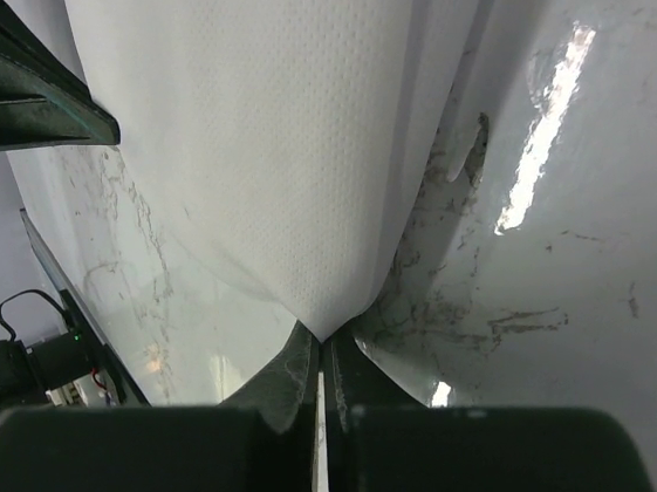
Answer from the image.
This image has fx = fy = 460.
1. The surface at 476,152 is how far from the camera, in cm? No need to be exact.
9cm.
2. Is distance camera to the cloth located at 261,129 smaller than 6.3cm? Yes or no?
No.
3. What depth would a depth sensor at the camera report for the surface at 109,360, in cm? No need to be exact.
55cm.
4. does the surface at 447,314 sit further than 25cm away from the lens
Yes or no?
No.
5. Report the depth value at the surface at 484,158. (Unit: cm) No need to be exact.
9cm.
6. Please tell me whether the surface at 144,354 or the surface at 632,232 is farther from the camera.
The surface at 144,354.
